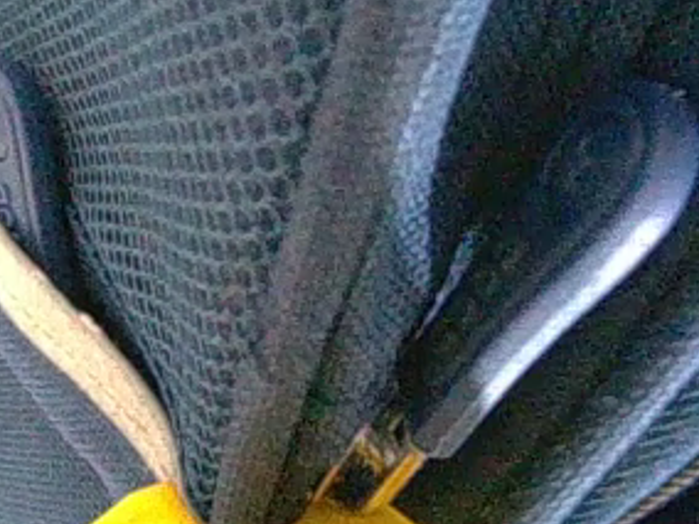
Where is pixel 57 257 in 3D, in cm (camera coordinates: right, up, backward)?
(-3.3, 0.1, -10.7)

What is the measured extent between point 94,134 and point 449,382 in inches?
1.74

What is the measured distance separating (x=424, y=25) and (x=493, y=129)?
15mm

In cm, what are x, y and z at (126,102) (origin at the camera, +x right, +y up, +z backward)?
(-2.1, 1.5, -8.9)

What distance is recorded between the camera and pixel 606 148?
75mm

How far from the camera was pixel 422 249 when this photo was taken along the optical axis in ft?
0.246

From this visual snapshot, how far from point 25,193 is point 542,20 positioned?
6.3 cm

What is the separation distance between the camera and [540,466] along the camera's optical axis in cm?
9.2

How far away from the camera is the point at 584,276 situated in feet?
0.244

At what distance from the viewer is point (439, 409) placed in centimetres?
8.0

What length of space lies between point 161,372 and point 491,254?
36 millimetres

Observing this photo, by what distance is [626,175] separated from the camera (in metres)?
0.073

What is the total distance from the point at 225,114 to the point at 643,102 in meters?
0.032

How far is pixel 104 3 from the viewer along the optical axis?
8.9 cm

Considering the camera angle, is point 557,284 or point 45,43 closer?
point 557,284

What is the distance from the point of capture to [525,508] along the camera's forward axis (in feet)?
0.305

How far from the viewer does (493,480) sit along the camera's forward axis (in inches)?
3.75

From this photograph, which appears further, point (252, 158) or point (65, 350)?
point (65, 350)

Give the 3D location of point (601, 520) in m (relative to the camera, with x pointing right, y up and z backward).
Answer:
(0.024, -0.024, -0.097)

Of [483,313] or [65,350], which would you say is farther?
[65,350]

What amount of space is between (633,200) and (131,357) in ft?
0.180
